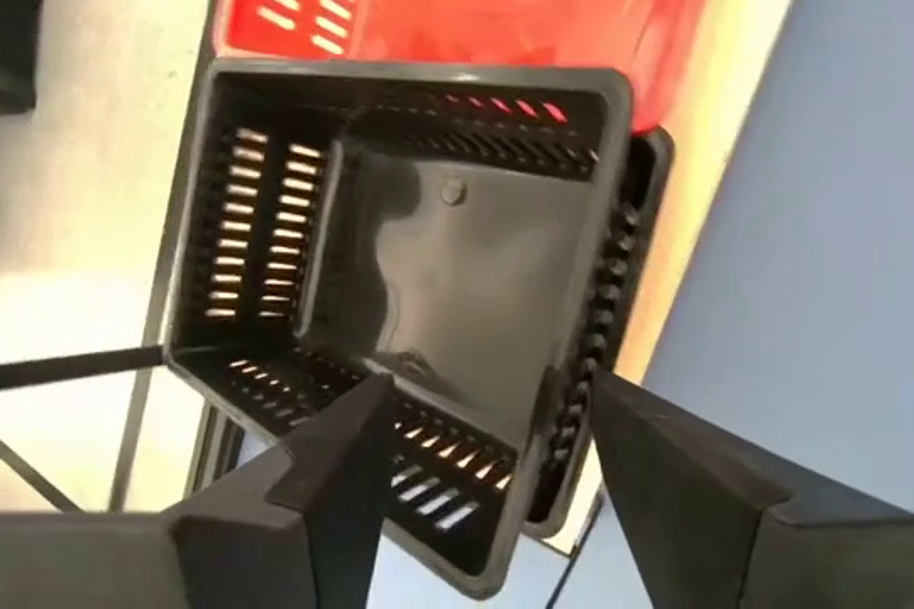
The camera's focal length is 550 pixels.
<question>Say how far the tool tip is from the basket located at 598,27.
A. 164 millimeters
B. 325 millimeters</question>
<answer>A.</answer>
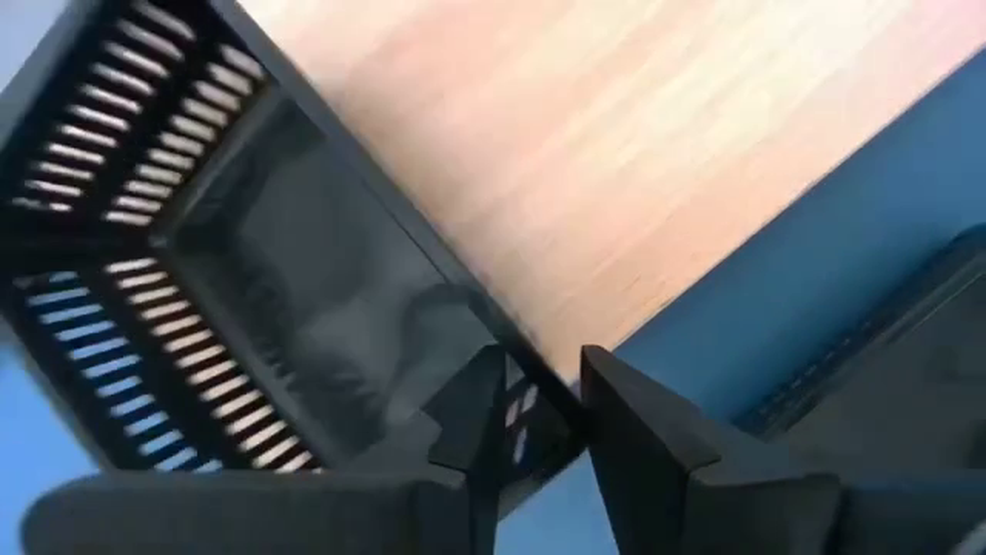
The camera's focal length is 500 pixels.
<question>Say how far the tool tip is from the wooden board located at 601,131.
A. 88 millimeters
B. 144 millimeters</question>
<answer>A.</answer>
